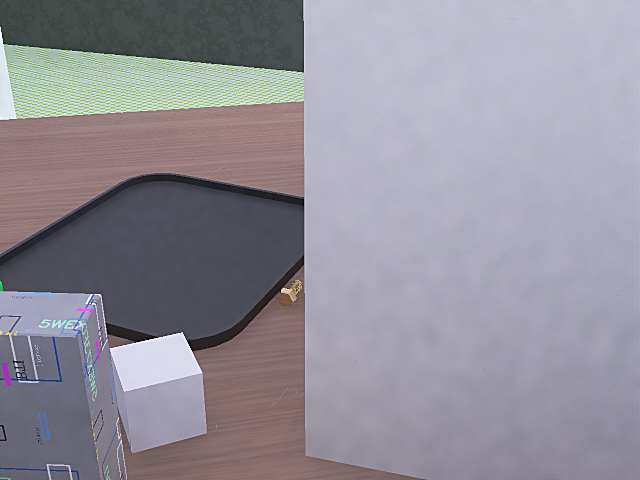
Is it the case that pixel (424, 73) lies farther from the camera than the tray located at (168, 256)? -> no
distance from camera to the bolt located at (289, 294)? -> Roughly 0.725 m from the viewpoint.
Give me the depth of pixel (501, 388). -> Depth: 0.490 m.
